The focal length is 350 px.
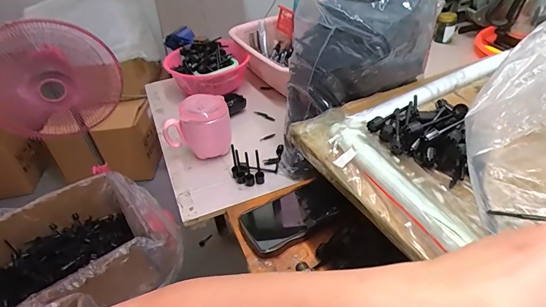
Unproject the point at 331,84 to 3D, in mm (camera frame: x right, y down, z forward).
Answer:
(80, -94, 478)

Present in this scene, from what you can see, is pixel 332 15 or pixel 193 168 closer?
pixel 332 15

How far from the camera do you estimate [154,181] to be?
1.678 metres

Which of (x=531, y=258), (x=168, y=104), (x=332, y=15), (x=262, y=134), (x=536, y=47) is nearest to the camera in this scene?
(x=531, y=258)

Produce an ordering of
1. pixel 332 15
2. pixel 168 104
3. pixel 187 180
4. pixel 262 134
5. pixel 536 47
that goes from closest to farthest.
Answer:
1. pixel 536 47
2. pixel 332 15
3. pixel 187 180
4. pixel 262 134
5. pixel 168 104

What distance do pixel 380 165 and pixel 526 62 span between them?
173 mm

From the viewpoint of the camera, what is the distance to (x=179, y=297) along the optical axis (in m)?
0.252

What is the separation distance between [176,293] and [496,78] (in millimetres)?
349

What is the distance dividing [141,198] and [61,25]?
52.9cm

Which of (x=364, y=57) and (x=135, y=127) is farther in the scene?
(x=135, y=127)

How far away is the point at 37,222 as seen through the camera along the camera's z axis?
984 millimetres

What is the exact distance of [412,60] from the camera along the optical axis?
0.469 meters

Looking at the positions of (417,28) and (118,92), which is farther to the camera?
(118,92)

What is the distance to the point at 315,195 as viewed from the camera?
2.122 feet

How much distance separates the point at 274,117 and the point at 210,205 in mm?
259

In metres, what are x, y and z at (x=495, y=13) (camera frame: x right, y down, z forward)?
(0.520, -0.328, 0.826)

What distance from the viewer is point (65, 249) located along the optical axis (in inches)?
36.41

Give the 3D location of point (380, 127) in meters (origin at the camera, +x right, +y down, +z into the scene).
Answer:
(0.116, -0.028, 0.381)

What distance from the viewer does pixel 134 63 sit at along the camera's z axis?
4.886 feet

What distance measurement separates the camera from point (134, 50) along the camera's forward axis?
1523 mm

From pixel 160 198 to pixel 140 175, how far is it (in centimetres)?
16.0

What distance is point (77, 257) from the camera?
92.1 centimetres

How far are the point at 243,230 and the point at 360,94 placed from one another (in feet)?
0.809
